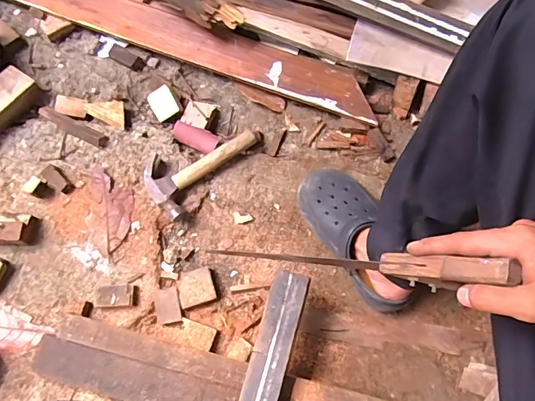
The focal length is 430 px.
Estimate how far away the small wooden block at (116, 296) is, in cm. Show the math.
Opposite edges: (93, 298), (135, 296)
True size ≈ 7.2 cm
Apparent size = √((135 - 93)² + (298 - 296)²) = 42 px
Depth = focal length · true size / apparent size = 430 · 7.2 / 42 = 73.7 cm
